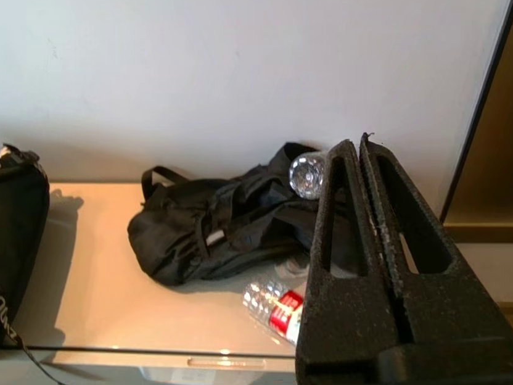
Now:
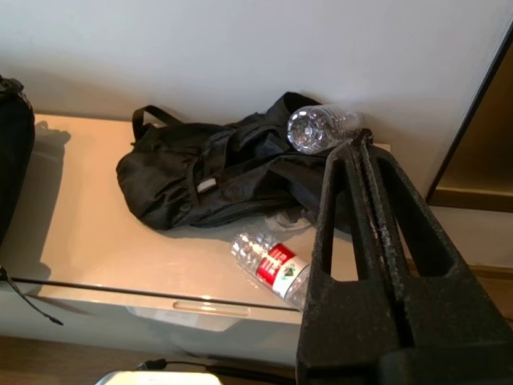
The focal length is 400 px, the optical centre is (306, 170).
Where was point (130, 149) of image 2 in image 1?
[140, 208]
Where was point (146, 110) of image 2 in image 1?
[154, 171]
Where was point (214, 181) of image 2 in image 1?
[222, 232]
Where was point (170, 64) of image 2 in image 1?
[175, 125]
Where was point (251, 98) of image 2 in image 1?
[253, 151]
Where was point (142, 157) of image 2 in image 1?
[152, 215]
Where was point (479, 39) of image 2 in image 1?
[463, 77]
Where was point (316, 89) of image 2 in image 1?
[313, 137]
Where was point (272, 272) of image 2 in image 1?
[284, 320]
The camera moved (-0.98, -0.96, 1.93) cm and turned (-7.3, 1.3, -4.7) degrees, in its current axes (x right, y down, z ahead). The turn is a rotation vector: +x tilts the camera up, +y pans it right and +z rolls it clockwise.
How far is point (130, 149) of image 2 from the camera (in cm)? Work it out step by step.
Same point in image 1: (140, 208)
Lens distortion: small
Without the rotation = (140, 208) rotated by (7.3, -1.3, 4.7) degrees = (129, 143)
Disparity in y = 143 − 149 = -6 px, too small to triangulate
Depth ≈ 78.3 cm
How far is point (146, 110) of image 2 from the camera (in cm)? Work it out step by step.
Same point in image 1: (154, 171)
Lens distortion: small
Without the rotation = (154, 171) rotated by (7.3, -1.3, 4.7) degrees = (145, 106)
Disparity in y = 106 − 110 = -4 px, too small to triangulate
Depth ≈ 76.9 cm
